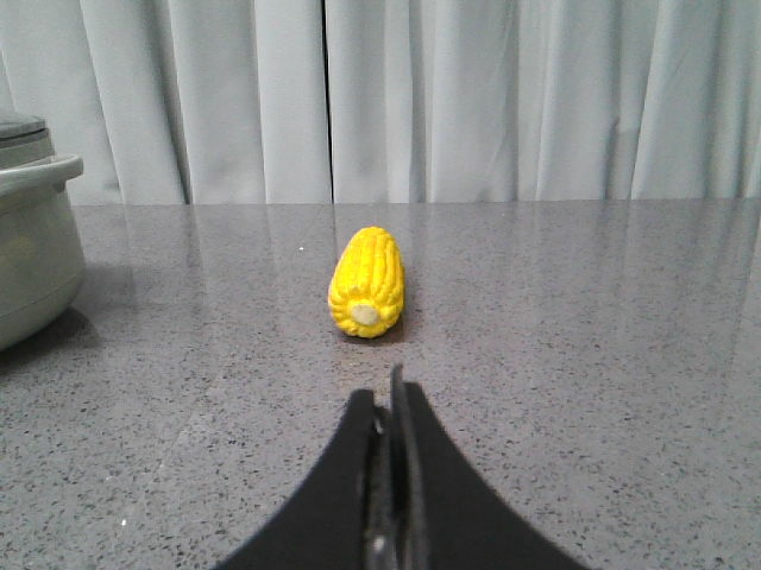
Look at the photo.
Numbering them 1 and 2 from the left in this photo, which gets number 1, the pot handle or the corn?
the pot handle

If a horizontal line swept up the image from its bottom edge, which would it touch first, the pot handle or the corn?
the corn

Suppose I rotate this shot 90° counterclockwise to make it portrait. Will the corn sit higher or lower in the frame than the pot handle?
higher

